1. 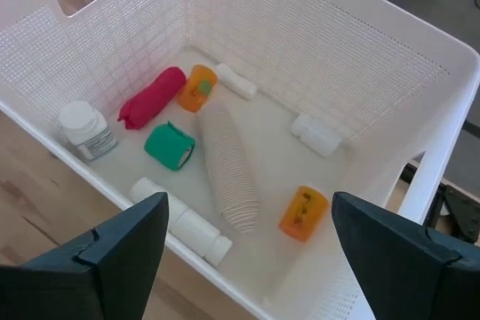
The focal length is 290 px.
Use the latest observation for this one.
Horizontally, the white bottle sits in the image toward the left.
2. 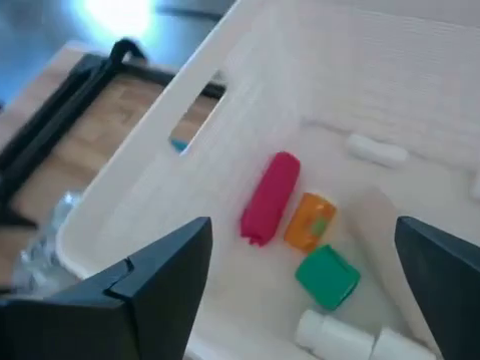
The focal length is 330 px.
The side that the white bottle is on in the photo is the right.
